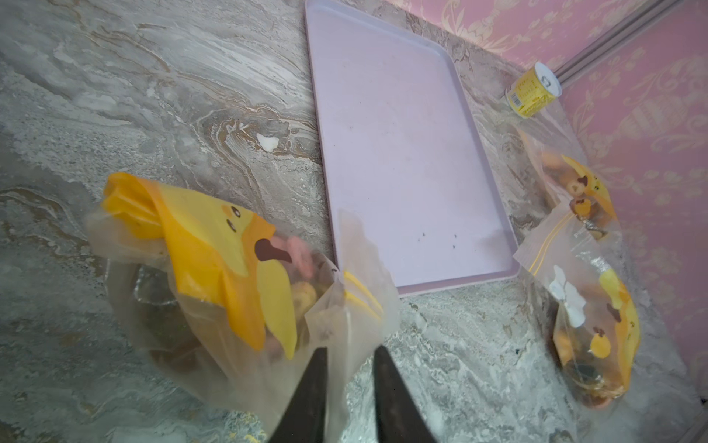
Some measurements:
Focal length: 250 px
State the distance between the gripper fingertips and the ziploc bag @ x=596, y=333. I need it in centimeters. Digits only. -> 33.6
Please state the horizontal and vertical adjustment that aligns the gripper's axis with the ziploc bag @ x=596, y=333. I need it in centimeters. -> 27.4 right, 14.4 down
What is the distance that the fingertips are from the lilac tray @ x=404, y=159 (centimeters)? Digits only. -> 26.1
